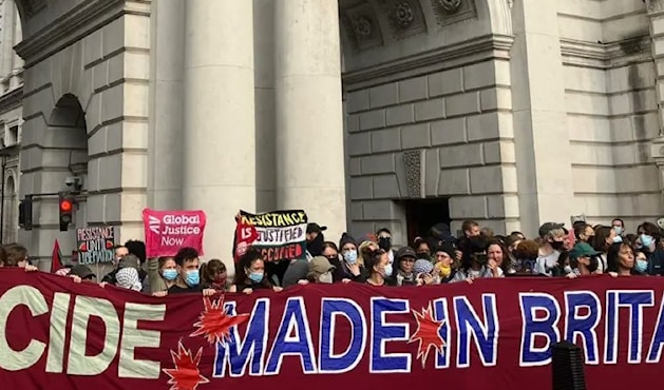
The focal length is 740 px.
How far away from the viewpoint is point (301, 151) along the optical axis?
534 inches

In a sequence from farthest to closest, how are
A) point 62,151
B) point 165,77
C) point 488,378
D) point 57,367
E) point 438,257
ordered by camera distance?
point 62,151 → point 165,77 → point 438,257 → point 488,378 → point 57,367

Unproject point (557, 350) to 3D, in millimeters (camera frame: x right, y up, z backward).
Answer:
(1809, -1250, -6290)

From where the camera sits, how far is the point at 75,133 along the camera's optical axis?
16749 millimetres

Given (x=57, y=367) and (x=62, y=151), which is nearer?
(x=57, y=367)

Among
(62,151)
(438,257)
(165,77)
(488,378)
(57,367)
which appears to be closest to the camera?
(57,367)

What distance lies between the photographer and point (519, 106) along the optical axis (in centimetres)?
1861

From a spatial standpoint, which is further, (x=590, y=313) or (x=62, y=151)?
(x=62, y=151)

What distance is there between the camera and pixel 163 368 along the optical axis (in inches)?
258

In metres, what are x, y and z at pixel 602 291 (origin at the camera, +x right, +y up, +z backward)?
(2.80, -0.99, -8.13)

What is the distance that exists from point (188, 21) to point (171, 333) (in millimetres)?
7871

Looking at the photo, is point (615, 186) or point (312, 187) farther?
point (615, 186)

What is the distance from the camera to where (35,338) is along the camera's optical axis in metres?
6.18

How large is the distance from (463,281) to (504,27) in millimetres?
12387

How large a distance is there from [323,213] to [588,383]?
6.43 m

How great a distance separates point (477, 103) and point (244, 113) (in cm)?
799

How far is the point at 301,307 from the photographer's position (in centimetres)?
703

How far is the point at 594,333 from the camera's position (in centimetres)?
803

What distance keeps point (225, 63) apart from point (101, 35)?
3215mm

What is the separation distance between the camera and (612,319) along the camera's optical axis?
8.11 m

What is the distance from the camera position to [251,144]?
43.0 ft

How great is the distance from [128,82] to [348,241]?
514 centimetres

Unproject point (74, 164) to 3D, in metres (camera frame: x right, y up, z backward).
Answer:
(-5.97, 0.69, -16.67)
